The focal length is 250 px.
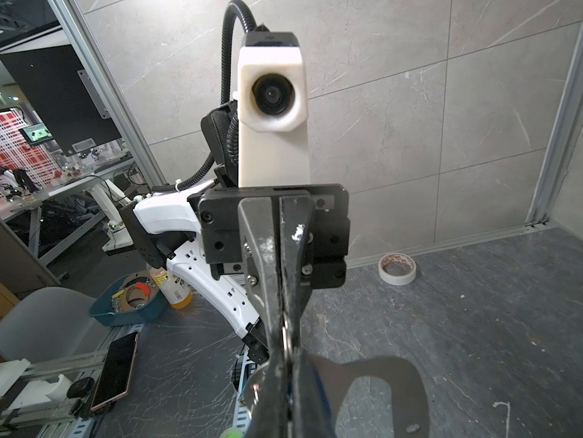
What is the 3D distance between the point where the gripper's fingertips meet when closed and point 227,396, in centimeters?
51.4

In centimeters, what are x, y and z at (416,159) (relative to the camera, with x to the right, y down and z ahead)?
(33.0, -14.6, 64.9)

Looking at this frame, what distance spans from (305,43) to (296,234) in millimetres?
537

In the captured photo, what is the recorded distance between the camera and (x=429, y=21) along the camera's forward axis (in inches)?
20.12

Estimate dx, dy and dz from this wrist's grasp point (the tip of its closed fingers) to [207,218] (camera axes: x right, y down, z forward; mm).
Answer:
(-52, -51, 62)

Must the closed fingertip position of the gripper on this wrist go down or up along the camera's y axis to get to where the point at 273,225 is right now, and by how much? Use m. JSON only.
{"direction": "up", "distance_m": 0.047}

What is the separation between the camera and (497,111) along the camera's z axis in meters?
0.59

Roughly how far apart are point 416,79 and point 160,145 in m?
0.63

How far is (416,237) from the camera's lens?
765 mm

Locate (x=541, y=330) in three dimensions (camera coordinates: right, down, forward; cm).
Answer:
(47.1, 19.6, 46.2)

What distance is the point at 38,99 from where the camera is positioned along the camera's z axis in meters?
0.60

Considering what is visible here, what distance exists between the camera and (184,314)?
70.9 cm

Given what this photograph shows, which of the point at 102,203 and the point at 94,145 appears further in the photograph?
the point at 102,203

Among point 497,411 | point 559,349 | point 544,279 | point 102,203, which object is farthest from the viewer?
point 102,203

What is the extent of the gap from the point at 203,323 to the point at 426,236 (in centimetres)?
70.2

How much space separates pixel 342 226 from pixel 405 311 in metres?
0.49

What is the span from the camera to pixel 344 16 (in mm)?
505

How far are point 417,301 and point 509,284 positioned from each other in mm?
202

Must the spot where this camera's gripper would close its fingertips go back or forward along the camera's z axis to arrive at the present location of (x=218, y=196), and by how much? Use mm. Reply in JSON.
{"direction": "forward", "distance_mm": 57}

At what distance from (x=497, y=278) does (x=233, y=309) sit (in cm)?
60.1

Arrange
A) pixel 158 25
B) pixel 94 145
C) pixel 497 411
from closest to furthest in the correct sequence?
1. pixel 497 411
2. pixel 158 25
3. pixel 94 145

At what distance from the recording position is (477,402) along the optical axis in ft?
1.31

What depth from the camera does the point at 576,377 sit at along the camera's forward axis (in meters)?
0.40

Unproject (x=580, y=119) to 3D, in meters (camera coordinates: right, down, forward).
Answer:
(0.677, -0.218, 0.577)

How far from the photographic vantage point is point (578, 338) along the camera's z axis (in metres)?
0.44

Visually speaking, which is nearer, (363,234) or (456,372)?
(456,372)

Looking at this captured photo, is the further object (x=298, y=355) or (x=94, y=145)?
(x=94, y=145)
